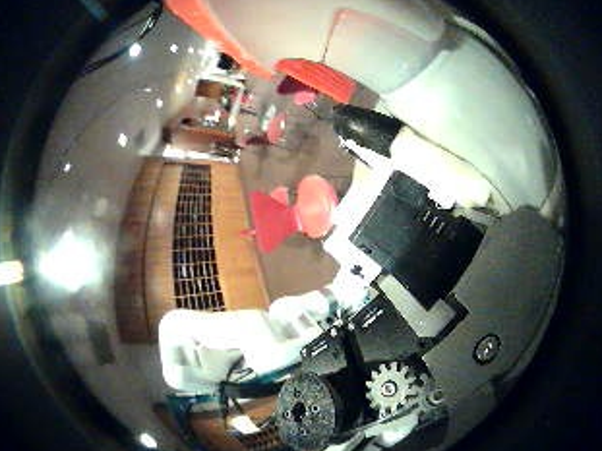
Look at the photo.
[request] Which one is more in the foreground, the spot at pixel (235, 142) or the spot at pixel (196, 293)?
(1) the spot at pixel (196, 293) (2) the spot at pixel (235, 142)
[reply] 1
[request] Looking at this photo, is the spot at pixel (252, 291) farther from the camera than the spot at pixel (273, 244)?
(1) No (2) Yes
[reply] 2
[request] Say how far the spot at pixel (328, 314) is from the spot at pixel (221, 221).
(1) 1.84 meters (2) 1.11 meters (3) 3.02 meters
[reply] 3
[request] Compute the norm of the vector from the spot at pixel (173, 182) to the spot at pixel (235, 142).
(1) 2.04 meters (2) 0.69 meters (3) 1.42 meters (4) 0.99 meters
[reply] 1
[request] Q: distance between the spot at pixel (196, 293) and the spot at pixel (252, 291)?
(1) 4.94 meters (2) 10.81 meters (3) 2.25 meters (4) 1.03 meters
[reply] 4
